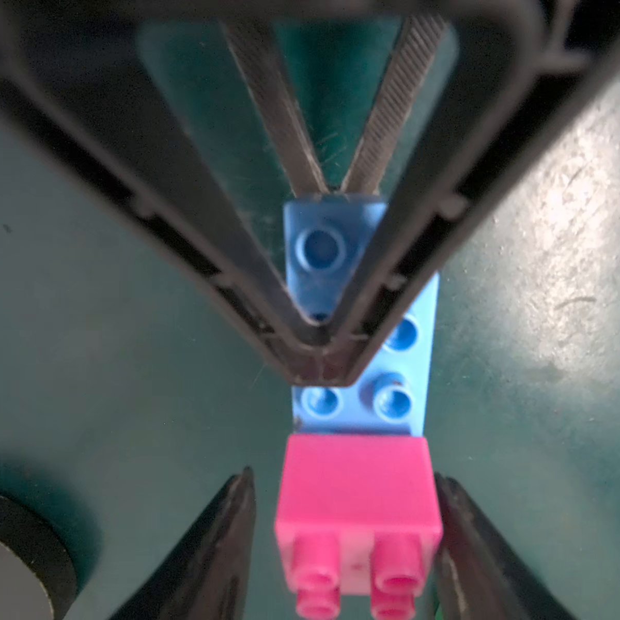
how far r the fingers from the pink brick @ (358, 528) 3.2 cm away.
